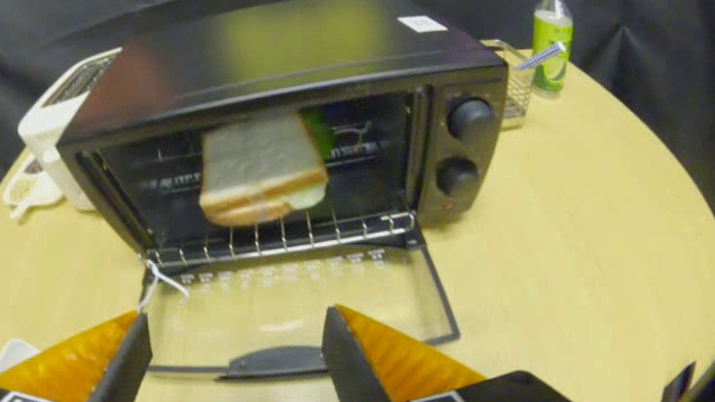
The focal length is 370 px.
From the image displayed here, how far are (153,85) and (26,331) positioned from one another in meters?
0.344

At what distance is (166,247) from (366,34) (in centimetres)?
28.6

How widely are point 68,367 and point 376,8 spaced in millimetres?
389

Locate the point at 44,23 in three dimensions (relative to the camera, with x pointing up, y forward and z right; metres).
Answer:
(0.402, 0.429, -0.572)

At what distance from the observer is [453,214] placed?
1.141 feet

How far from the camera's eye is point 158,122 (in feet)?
0.666

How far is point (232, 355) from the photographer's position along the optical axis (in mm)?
275

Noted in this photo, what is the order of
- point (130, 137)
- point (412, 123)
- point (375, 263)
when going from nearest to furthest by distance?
1. point (130, 137)
2. point (412, 123)
3. point (375, 263)

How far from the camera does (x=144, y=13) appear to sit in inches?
19.92

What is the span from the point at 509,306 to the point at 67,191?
524mm

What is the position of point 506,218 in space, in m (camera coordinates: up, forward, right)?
(-0.023, 0.377, 0.165)

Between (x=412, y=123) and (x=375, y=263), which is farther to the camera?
(x=375, y=263)

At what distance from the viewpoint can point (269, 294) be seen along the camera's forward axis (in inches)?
12.62

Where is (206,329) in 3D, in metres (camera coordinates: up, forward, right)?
(-0.136, 0.291, -0.126)

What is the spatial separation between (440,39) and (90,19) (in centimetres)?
64.0

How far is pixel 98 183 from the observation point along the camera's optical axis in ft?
0.773

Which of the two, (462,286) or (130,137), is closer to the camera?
(130,137)

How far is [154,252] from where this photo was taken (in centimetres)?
30.8

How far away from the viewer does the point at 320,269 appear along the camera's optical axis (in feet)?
1.116

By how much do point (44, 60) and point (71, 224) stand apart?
450mm

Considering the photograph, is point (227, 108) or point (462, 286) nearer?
point (227, 108)

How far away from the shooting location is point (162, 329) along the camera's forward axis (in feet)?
0.938

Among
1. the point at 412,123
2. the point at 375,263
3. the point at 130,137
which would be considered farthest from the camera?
the point at 375,263
